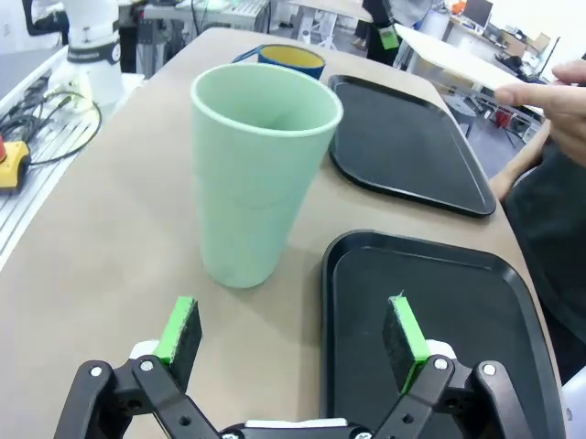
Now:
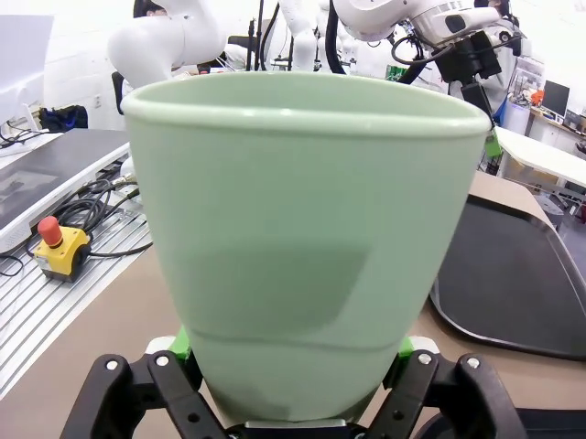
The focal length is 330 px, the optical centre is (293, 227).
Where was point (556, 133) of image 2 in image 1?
[474, 42]
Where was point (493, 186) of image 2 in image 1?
[394, 76]
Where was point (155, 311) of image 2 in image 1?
[108, 183]
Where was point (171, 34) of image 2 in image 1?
out of view
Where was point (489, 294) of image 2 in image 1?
[384, 157]
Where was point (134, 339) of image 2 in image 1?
[95, 207]
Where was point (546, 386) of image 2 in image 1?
[437, 229]
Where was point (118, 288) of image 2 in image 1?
[74, 172]
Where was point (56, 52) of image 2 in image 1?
out of view
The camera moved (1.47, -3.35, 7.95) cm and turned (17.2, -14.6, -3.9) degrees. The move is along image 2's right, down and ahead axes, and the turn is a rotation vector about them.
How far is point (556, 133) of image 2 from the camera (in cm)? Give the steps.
In image 1: (474, 42)
Lens distortion: too large to triangulate
Depth by eye: about 280.4 cm
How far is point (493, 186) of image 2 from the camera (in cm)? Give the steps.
In image 1: (394, 76)
Lens distortion: too large to triangulate
Depth by eye: about 62.8 cm
